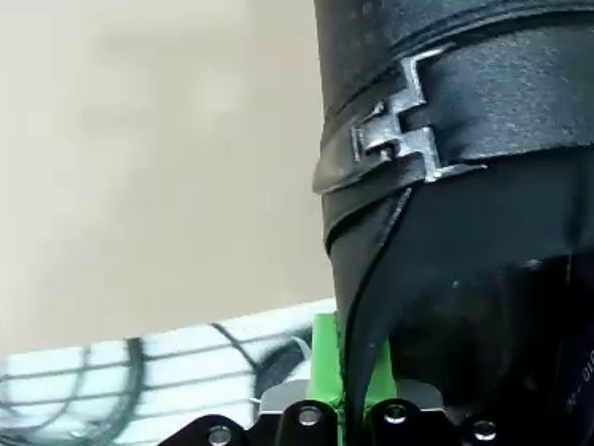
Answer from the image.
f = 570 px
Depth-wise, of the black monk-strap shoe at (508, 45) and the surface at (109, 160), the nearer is the black monk-strap shoe at (508, 45).
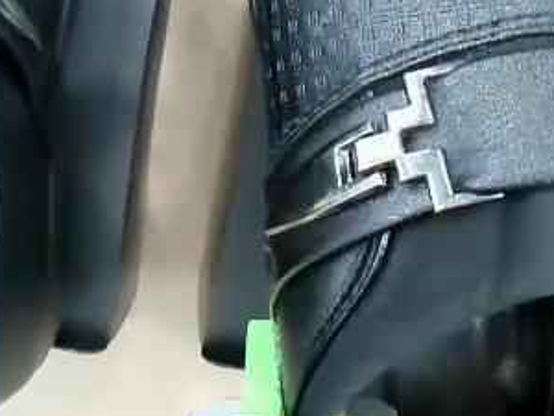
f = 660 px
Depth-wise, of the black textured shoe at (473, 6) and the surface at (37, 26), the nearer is the black textured shoe at (473, 6).
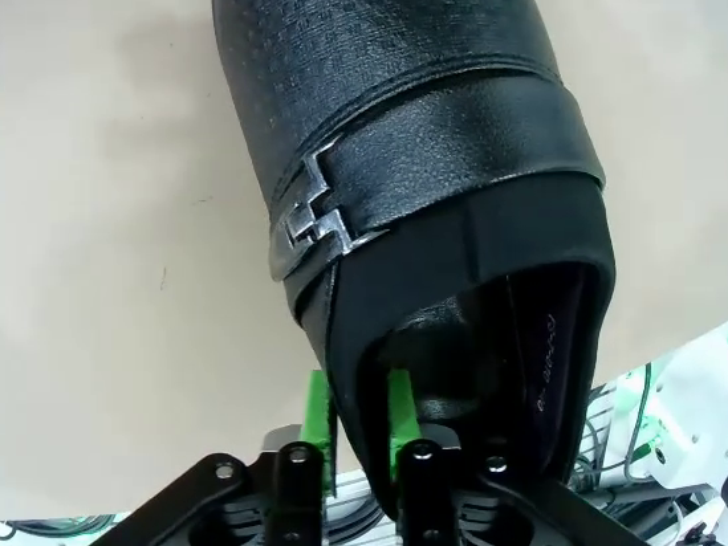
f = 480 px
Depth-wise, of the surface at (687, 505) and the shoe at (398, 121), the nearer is the shoe at (398, 121).
